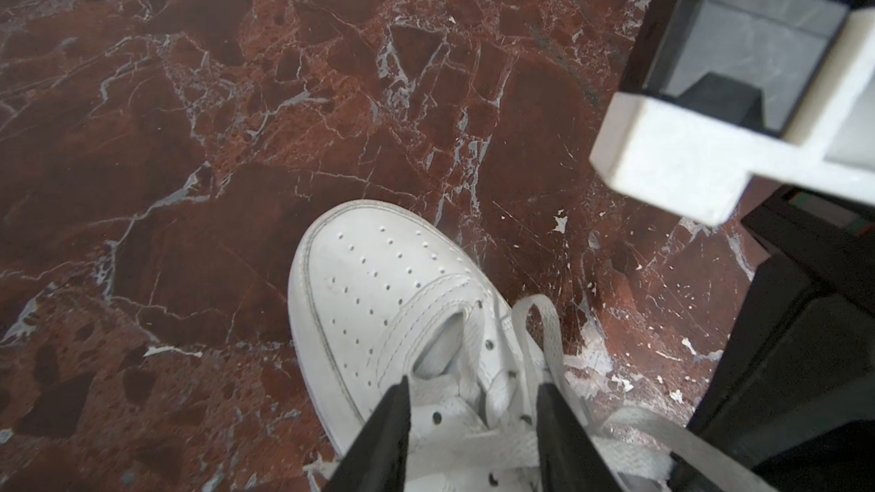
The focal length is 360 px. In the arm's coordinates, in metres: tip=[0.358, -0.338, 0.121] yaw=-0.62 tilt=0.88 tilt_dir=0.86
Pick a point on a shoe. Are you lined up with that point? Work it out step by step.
Shoe: at (397, 310)
Spot straight below the gripper: (457, 395)
Offset right in the image ~ -0.024 m
Offset up in the image ~ 0.028 m
Image right, in the arm's axes = (cos(yaw), sin(yaw)) = (cos(-0.62), sin(-0.62)) = (0.814, -0.581)
Image up, in the arm's axes = (-sin(yaw), cos(yaw)) = (0.581, 0.814)
Move = offset right * image right + offset up * image up = -0.024 * (0.814, -0.581) + 0.028 * (0.581, 0.814) = (-0.003, 0.037) m
Goal = tip + move = (0.358, -0.338) + (-0.003, 0.037) = (0.355, -0.301) m
Distance to move = sqrt((-0.003)**2 + 0.037**2) = 0.037 m
Lined up (within 0.02 m)? 0.037 >= 0.02, so no
